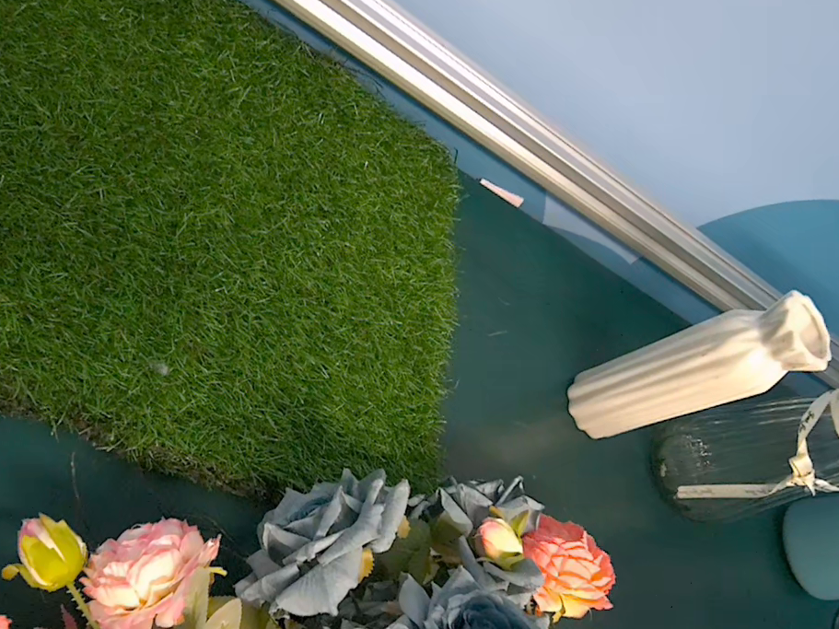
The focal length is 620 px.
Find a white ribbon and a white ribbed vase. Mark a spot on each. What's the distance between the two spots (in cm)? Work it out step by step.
White ribbon: at (833, 401), depth: about 46.7 cm
White ribbed vase: at (717, 362), depth: about 43.0 cm
Offset in the image plane: about 11.4 cm
Depth offset = 46.7 - 43.0 = 3.7 cm
Total distance = sqrt(offset in the image plane^2 + depth offset^2) = sqrt(11.4^2 + 3.7^2) = 12.0 cm
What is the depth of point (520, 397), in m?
0.511
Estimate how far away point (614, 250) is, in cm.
58.8
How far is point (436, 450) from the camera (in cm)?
44.5
